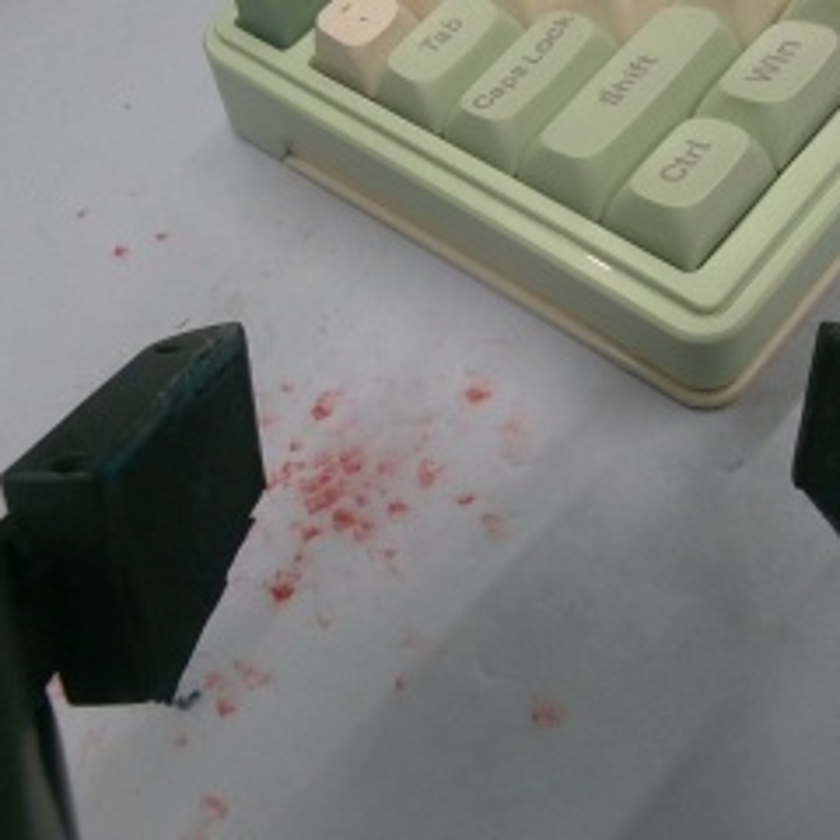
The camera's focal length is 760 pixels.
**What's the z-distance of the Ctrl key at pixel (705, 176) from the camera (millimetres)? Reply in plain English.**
The Ctrl key at pixel (705, 176) sits 114 millimetres from the camera.

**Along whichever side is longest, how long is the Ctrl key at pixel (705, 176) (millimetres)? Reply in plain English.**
Measured along its longest side, the Ctrl key at pixel (705, 176) is about 23 millimetres.

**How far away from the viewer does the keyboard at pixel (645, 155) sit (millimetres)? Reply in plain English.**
Looking through the camera, the keyboard at pixel (645, 155) is about 125 millimetres away.

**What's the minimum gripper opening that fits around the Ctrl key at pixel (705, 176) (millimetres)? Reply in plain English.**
For the Ctrl key at pixel (705, 176), the width is 16 millimetres.

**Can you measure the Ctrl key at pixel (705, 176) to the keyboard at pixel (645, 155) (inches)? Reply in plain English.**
The Ctrl key at pixel (705, 176) and the keyboard at pixel (645, 155) sit about 0.6 inches from each other.

